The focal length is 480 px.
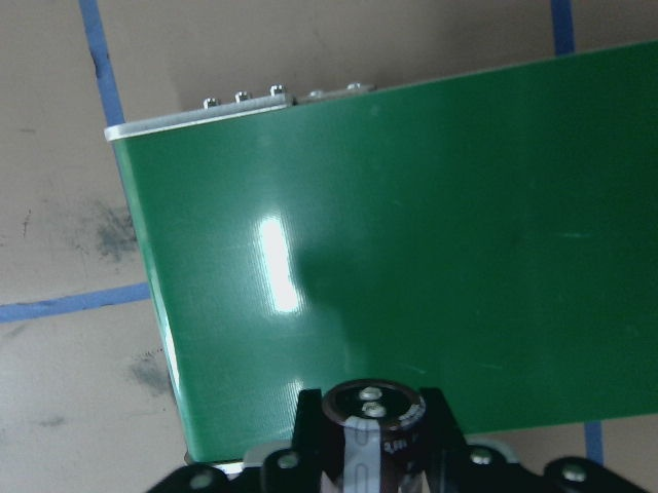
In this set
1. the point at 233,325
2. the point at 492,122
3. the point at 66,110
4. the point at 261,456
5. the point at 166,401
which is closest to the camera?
the point at 261,456

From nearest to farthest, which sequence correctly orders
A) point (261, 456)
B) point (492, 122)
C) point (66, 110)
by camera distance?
point (261, 456), point (492, 122), point (66, 110)

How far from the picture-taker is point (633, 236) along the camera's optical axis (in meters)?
0.195

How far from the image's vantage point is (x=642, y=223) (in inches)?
7.62

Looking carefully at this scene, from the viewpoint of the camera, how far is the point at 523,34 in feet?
0.800

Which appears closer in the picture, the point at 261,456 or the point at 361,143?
the point at 261,456

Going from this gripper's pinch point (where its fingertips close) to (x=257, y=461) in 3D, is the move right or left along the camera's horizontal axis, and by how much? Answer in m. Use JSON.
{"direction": "left", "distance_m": 0.031}

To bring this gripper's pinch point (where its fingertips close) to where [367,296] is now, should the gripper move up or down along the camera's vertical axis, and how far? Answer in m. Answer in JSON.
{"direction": "up", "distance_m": 0.036}

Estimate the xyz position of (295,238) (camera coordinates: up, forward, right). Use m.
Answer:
(0.003, 0.205, -0.016)

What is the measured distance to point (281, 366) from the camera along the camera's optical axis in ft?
0.705

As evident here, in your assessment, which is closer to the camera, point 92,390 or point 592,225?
point 592,225

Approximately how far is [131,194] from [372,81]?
0.135 metres

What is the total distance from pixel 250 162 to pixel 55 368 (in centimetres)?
20.6

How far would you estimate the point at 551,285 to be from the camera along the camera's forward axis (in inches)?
7.90

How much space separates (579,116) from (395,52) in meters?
0.103

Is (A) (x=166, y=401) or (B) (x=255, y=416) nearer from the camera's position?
(B) (x=255, y=416)

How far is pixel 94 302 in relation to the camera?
289 millimetres

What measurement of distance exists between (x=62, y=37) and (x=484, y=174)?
0.778ft

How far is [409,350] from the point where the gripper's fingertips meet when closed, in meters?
0.055

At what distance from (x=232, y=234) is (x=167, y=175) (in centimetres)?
3.7

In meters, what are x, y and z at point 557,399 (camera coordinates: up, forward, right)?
(-0.067, 0.207, 0.098)

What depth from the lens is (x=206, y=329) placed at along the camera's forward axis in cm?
21.4

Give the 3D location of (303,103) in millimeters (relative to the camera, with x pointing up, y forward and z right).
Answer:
(58, 193, -12)

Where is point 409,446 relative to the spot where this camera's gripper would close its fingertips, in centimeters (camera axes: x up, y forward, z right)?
(0.3, -3.0, 0.9)

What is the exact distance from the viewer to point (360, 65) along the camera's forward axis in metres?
0.252

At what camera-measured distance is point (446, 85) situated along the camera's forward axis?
18.7cm

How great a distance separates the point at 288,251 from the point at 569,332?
0.125 m
